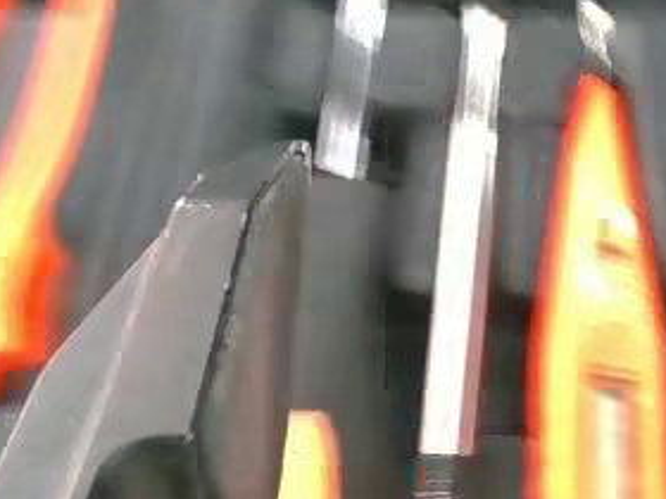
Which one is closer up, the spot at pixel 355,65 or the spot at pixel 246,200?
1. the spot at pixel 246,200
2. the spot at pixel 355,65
1
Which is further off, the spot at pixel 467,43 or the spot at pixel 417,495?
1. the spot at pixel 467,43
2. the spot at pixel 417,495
1
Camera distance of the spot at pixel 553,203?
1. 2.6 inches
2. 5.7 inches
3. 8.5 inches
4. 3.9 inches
2
